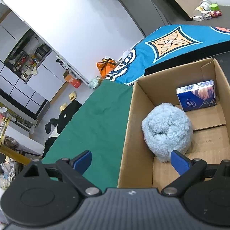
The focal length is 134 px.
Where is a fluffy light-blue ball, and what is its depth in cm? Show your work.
Location: (166, 135)
Edges: (147, 146), (187, 117)
Apparent size = √((187 - 147)² + (146 - 117)²) = 49 px
Actual size ≈ 7.0 cm
Depth = focal length × actual size / apparent size = 134 × 7.0 / 49 = 19.1 cm
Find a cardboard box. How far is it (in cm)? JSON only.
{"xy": [223, 100], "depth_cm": 17.2}
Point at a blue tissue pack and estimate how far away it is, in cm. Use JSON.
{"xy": [196, 97], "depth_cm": 20.4}
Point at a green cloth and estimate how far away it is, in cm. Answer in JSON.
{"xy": [97, 122], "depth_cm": 40.5}
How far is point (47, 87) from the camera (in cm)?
203.0
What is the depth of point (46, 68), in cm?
185.8
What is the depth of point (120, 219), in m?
0.04
